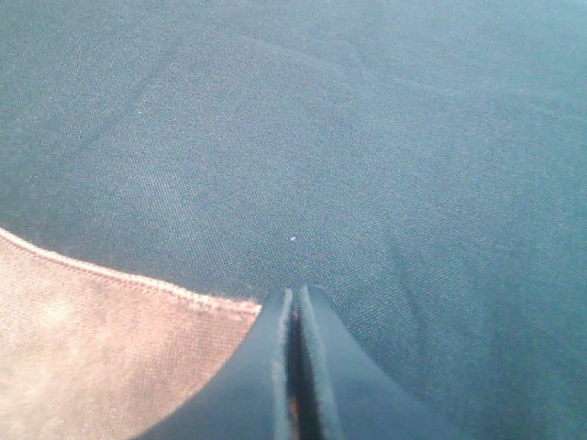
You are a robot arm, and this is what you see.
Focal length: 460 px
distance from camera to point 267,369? 0.079 m
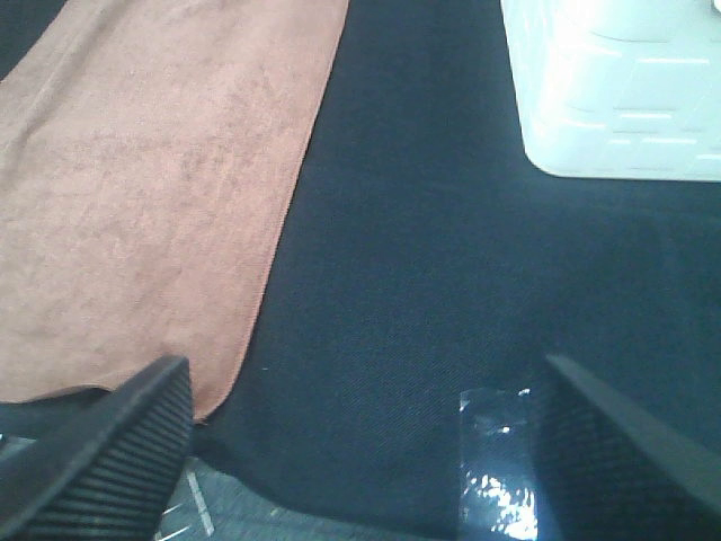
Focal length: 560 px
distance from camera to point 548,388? 0.110 m
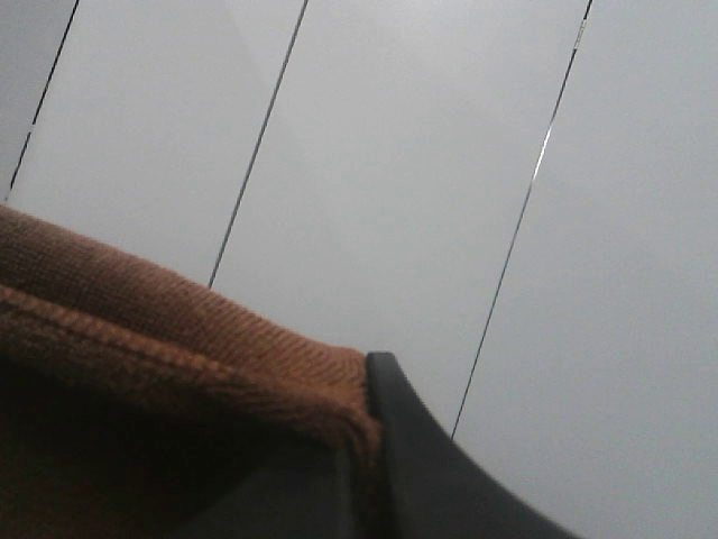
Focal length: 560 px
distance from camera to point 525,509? 0.066 m
